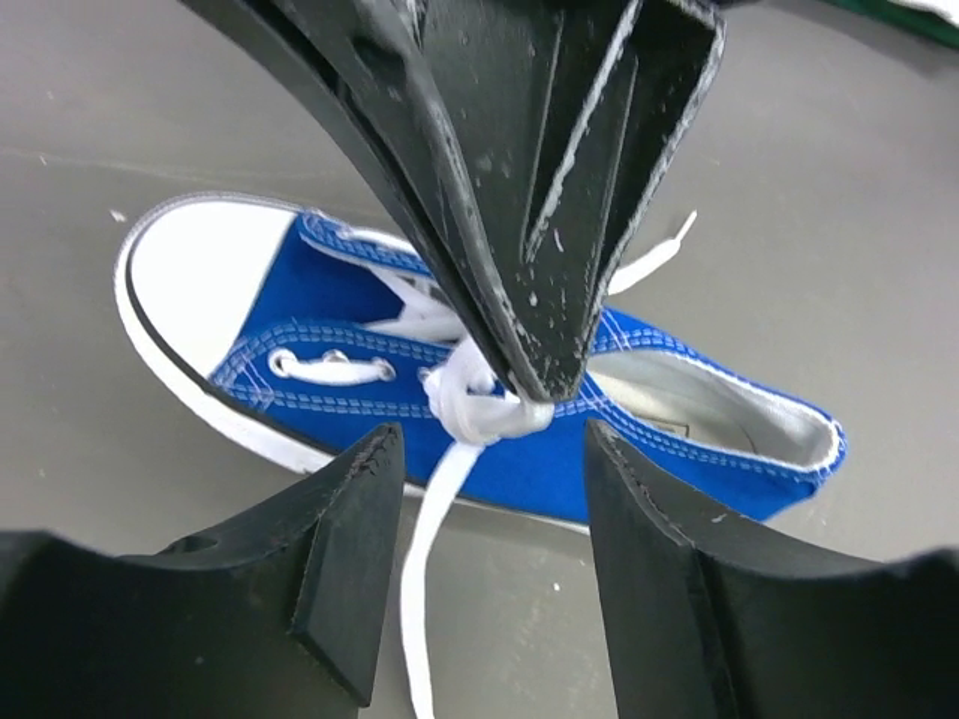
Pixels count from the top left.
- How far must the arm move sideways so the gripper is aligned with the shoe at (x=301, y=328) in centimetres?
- 6cm left.
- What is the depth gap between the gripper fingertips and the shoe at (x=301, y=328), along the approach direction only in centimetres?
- 5cm.
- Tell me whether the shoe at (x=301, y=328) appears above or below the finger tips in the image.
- Above.
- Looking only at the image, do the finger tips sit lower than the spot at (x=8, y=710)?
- No.
